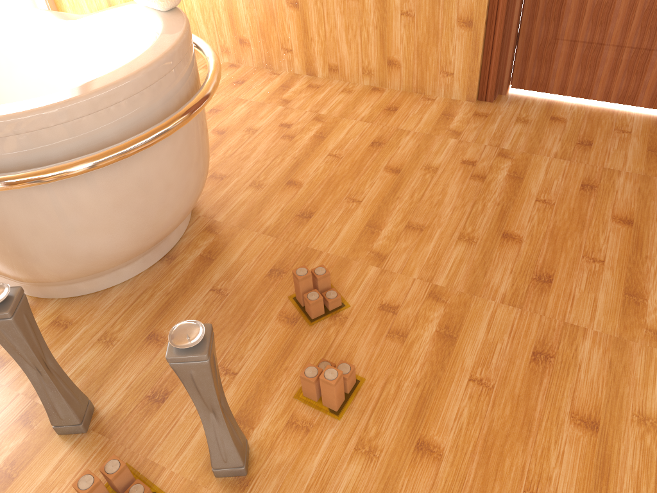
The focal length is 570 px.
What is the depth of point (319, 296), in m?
1.627
